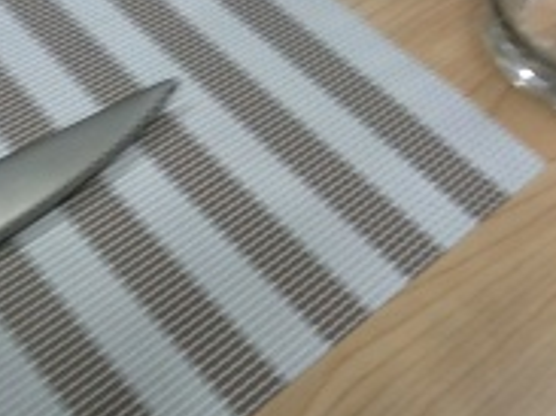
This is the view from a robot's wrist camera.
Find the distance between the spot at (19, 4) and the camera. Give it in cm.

About 16.7 cm.

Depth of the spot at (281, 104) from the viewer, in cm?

I'd say 15.9 cm.

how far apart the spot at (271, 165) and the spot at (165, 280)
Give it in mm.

Around 37 mm.

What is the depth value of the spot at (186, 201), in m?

That's 0.141 m.

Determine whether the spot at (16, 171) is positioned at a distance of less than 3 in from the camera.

no

